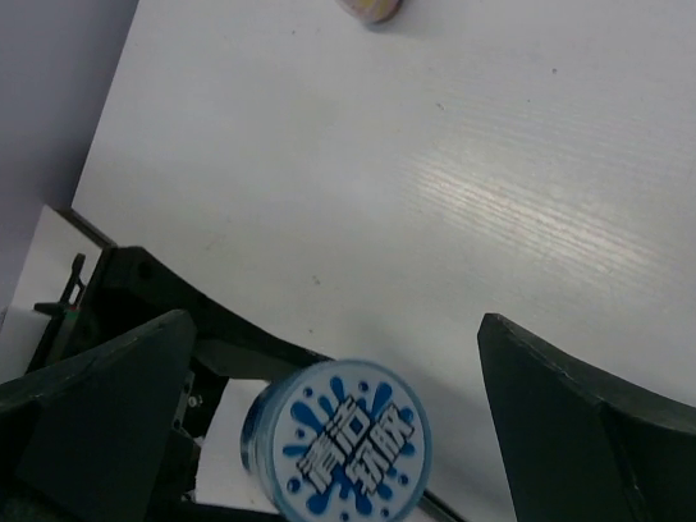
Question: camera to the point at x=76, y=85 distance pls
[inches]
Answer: 24.1 inches

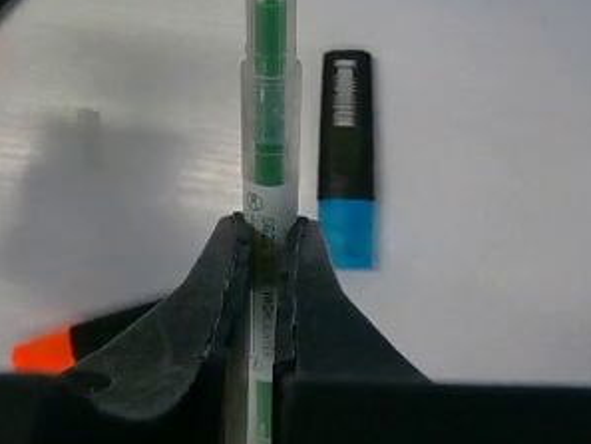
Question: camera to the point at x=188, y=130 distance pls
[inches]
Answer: 15.5 inches

